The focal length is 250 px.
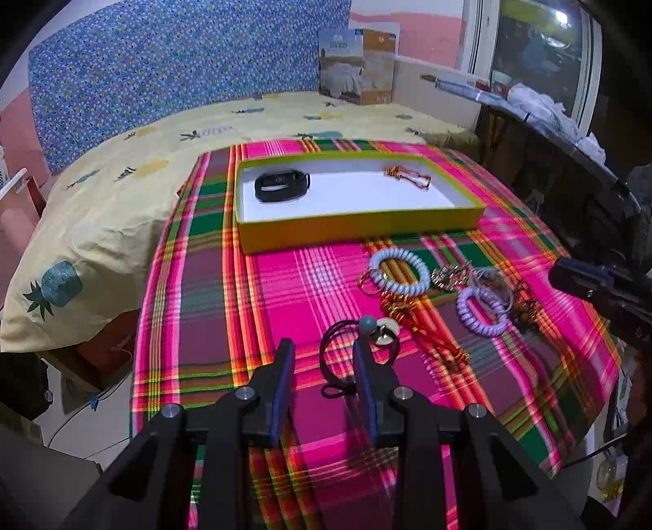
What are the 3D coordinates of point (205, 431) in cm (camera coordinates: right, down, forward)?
(-3.7, 4.8, 6.2)

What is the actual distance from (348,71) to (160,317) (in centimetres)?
158.9

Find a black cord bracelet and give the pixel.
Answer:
(346, 359)

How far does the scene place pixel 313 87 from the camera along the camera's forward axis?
4.349ft

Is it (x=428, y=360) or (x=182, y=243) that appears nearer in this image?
(x=428, y=360)

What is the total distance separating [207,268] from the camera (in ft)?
0.656

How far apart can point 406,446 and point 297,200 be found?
26.5cm

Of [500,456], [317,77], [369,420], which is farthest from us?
[317,77]

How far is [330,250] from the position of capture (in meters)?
0.223

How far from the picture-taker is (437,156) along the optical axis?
0.443 metres

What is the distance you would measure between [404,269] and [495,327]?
0.097 m

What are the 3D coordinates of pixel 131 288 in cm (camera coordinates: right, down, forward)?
(-39.6, 1.6, 40.8)

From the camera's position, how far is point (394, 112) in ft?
3.844

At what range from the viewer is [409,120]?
105.2 centimetres

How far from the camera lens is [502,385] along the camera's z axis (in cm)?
14.1

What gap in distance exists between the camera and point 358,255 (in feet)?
0.731

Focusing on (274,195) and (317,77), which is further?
(317,77)

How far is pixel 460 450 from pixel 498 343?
150 millimetres
